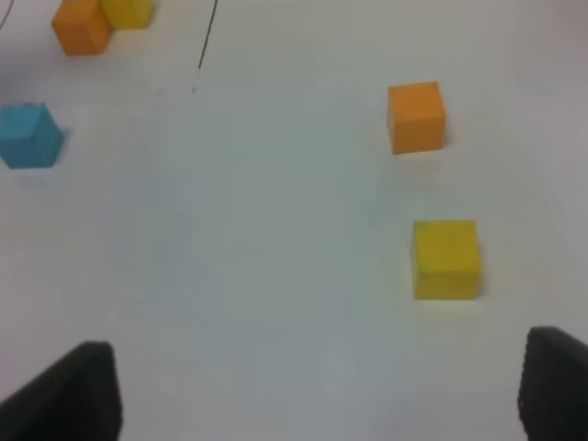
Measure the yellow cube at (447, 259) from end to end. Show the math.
Physical span ≈ 5.0 cm
Edges: (447, 220), (447, 299)
Span in the image = 299 - 220 = 79 px
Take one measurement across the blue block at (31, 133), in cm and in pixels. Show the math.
Physical span ≈ 5.0 cm
Edges: (31, 104), (31, 167)
Span in the image = 167 - 104 = 63 px
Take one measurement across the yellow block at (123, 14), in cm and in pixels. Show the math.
Physical span ≈ 4.5 cm
Edges: (106, 14), (152, 14)
Span in the image = 152 - 106 = 46 px
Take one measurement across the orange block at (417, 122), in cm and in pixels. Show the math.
Physical span ≈ 5.1 cm
Edges: (413, 85), (420, 150)
Span in the image = √((420 - 413)² + (150 - 85)²) = 65 px
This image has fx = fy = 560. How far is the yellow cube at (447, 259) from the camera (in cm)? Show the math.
Depth = focal length × physical span / span in the image = 560 × 5.0 / 79 = 35.4 cm
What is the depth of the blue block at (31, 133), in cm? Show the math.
Depth = focal length × physical span / span in the image = 560 × 5.0 / 63 = 44.4 cm
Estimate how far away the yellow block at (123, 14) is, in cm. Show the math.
Depth = focal length × physical span / span in the image = 560 × 4.5 / 46 = 54.8 cm
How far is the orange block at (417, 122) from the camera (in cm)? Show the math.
Depth = focal length × physical span / span in the image = 560 × 5.1 / 65 = 43.9 cm
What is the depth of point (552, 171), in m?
0.42
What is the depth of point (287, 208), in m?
0.42
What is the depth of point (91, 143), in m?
0.47
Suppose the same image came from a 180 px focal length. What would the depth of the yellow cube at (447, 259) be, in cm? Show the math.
Depth = focal length × physical span / span in the image = 180 × 5.0 / 79 = 11.4 cm
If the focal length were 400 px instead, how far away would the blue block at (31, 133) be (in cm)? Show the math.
Depth = focal length × physical span / span in the image = 400 × 5.0 / 63 = 31.7 cm
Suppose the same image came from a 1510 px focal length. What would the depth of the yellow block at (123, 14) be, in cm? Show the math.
Depth = focal length × physical span / span in the image = 1510 × 4.5 / 46 = 147.7 cm
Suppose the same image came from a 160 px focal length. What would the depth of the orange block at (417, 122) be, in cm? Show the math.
Depth = focal length × physical span / span in the image = 160 × 5.1 / 65 = 12.6 cm
